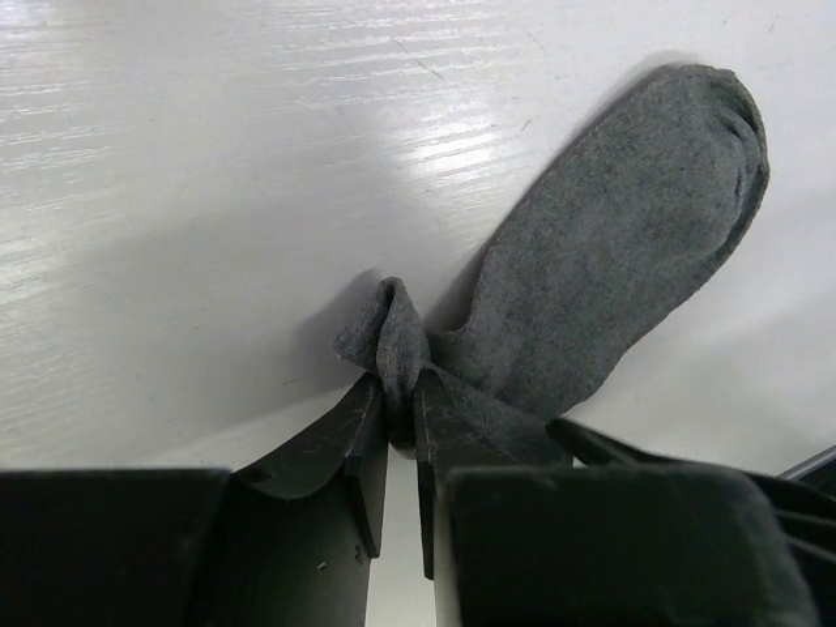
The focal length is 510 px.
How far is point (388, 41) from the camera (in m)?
0.108
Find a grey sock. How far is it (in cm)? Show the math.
Location: (636, 214)
Endpoints: (389, 413), (762, 126)
Size in the image = √((762 − 389)² + (413 − 126)²) = 471 px
Real size ≈ 14.6 cm
Depth = focal length × real size ÷ size in the image = 510 × 14.6 ÷ 471 = 15.8 cm
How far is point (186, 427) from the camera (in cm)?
13.6
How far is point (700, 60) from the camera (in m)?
0.145
